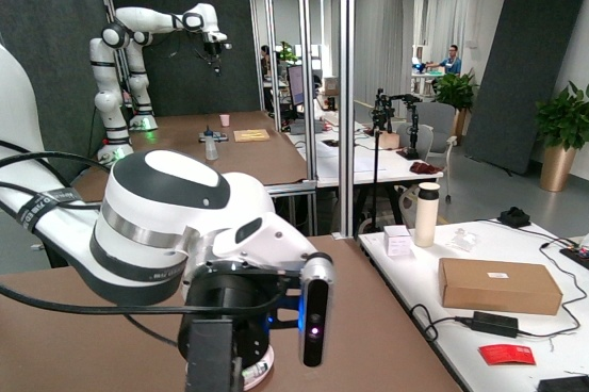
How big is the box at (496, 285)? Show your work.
Actual size: about 30.8 cm
Edges: (438, 282), (561, 290)
Apparent size = sqrt((561 - 438)^2 + (290 - 282)^2) = 123 px
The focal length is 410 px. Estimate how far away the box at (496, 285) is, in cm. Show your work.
Depth = focal length * actual size / apparent size = 410 * 30.8 / 123 = 102.7 cm
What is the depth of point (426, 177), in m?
2.192
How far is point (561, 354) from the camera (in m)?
0.938
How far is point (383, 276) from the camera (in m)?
1.265
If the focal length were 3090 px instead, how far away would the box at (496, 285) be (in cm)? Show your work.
Depth = focal length * actual size / apparent size = 3090 * 30.8 / 123 = 773.8 cm
